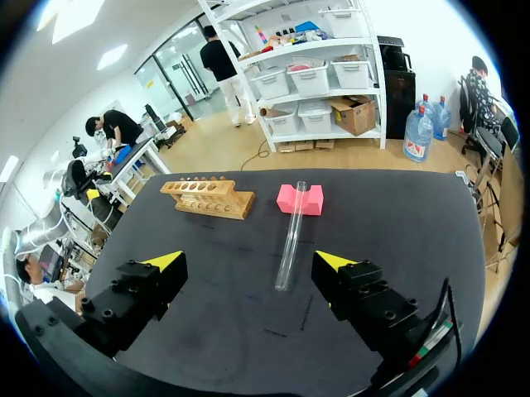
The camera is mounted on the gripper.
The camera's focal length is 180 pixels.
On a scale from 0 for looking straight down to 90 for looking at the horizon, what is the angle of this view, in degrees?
44

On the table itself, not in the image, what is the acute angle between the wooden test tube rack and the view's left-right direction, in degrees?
13

